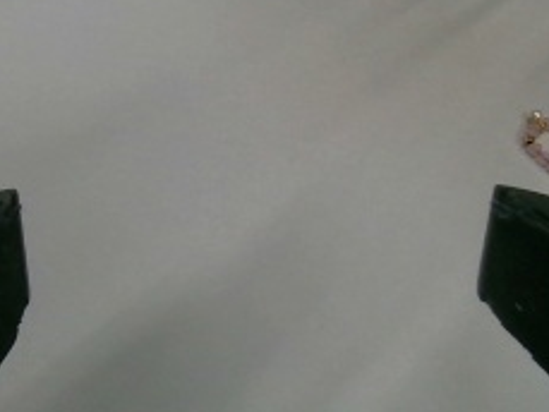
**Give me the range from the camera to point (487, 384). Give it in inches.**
6.0 inches.

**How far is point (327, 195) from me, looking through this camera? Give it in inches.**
6.9 inches.

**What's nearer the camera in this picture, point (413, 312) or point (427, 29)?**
Point (413, 312).

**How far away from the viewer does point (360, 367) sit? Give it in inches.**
5.7 inches.

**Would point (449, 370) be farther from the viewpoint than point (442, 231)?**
No.

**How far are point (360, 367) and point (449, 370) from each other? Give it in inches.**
1.0 inches.

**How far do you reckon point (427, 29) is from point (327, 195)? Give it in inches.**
4.4 inches.

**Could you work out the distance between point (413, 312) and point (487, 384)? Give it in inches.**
1.0 inches.

